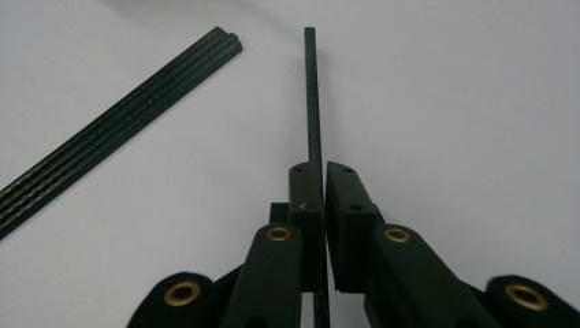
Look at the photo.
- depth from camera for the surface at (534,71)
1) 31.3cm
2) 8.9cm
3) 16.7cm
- 3
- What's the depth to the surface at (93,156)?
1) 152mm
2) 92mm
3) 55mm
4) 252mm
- 1
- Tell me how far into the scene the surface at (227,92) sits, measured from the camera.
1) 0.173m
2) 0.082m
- 1
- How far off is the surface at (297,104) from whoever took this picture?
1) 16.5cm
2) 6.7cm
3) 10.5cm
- 1
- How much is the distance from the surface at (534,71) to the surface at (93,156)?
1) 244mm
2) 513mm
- 1
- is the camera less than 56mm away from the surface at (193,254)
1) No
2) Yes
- 1
